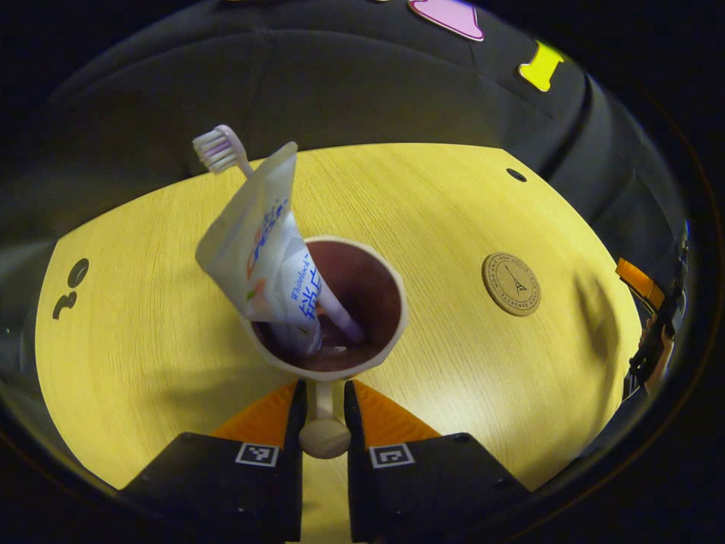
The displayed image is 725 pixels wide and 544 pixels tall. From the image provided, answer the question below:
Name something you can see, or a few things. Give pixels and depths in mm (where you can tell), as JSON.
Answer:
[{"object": "wooden desktop", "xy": [147, 317], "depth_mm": 162}, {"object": "white toothpaste tube", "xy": [260, 242]}, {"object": "round brown coaster", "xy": [510, 273], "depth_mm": 264}, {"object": "toothbrush", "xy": [220, 149], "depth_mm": 68}, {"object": "cream cup", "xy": [374, 257]}]

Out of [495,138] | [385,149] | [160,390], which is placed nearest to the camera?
[160,390]

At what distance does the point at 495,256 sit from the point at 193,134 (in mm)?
420

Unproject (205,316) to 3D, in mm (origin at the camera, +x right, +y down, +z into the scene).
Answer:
(-138, 44, 179)

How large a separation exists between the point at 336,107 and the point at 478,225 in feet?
0.892

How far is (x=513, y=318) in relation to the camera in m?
0.230

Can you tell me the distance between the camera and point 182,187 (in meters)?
0.263

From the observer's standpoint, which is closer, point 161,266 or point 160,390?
point 160,390

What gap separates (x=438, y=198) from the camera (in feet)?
1.042

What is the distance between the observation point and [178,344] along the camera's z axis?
15.8cm

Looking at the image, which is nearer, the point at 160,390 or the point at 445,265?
the point at 160,390

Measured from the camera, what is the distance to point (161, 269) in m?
0.192

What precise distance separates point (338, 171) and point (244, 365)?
0.297 m

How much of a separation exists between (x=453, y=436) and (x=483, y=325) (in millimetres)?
172

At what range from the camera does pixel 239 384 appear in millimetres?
155

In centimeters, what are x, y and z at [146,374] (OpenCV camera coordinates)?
(-19.1, 10.6, 13.2)

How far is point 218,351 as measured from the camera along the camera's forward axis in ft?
0.541

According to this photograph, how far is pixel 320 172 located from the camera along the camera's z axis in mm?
311
